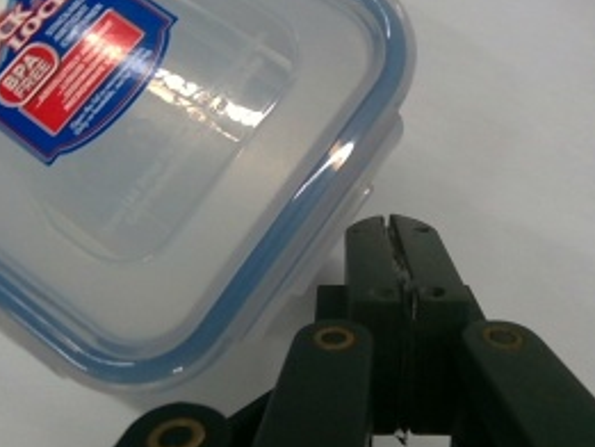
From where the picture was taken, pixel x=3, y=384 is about 146mm away.
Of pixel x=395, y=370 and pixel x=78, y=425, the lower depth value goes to pixel x=395, y=370.
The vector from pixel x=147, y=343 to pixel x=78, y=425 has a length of 41mm.
